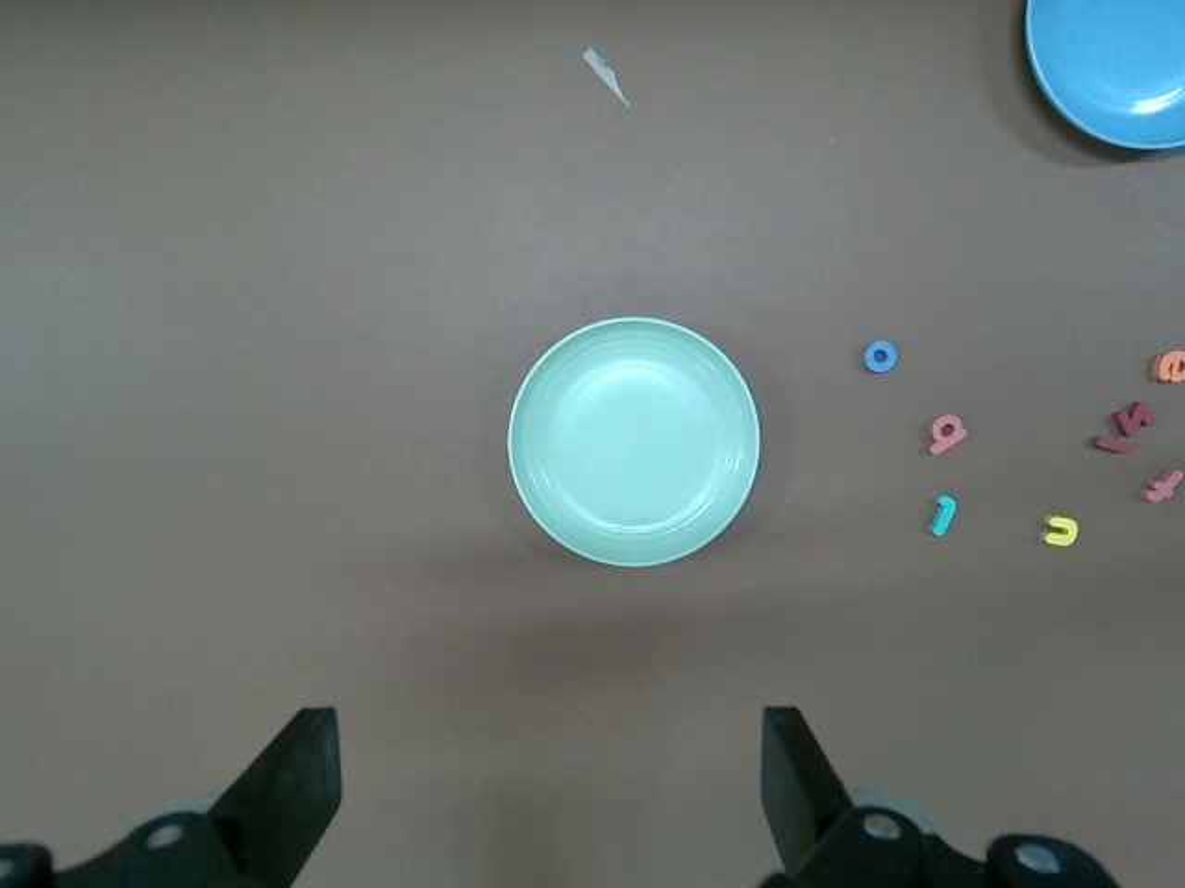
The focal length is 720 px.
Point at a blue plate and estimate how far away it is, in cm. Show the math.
Pixel: (636, 435)
Edges: (508, 442), (758, 442)
Size in pixels = 758 − 508 = 250 px
Real size ≈ 19.6 cm
Depth = focal length × real size / size in pixels = 720 × 19.6 / 250 = 56.4 cm
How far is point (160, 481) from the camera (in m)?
0.601
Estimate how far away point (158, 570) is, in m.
0.610
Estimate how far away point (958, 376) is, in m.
0.578
